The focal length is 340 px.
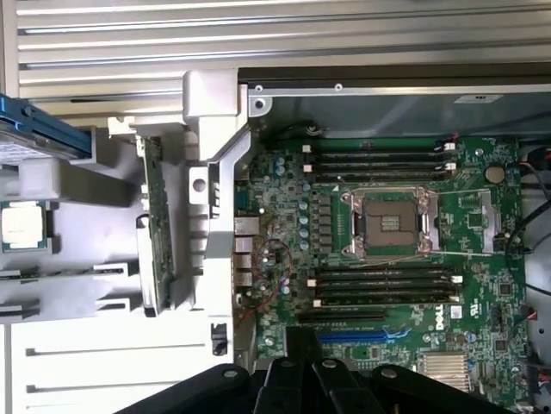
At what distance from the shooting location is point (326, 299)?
0.349 meters

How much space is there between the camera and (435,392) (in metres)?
0.092

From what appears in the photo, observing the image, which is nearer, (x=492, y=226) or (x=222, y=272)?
(x=222, y=272)

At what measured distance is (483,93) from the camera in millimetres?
216

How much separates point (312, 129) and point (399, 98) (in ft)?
0.387

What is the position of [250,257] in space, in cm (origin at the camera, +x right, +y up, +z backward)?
(-2.4, -4.7, -34.6)

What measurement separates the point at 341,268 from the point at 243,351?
0.479ft

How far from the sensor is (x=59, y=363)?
37.5cm

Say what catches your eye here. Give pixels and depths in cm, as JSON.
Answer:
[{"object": "gpu", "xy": [156, 224], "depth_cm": 30.2}, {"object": "grey holder", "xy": [203, 128], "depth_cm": 21.3}]

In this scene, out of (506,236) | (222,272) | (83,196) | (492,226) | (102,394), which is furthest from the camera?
(102,394)

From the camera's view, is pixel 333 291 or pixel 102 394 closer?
pixel 333 291

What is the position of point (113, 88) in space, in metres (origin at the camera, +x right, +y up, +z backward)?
(-0.184, 0.139, -0.382)

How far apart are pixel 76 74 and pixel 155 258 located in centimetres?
24.8

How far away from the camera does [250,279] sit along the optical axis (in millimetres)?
342

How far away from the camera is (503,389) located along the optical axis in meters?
0.350

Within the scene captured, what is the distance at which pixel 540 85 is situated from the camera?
8.29 inches

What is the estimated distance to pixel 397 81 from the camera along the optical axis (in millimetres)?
210

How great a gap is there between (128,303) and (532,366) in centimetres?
42.3
